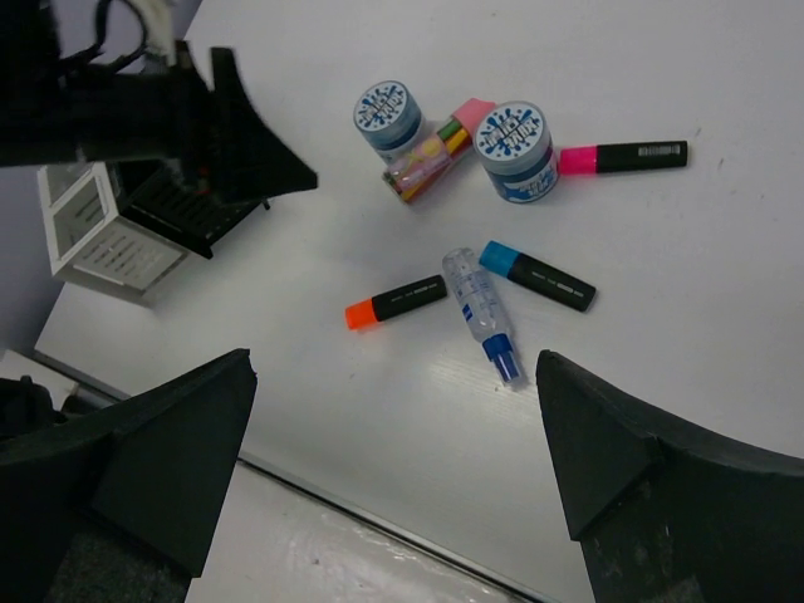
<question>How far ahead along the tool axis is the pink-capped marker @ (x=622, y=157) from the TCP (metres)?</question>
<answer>The pink-capped marker @ (x=622, y=157): 0.289 metres.</answer>
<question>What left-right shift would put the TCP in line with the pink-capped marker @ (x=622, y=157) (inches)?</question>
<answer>My estimate is 7.3 inches to the right.</answer>
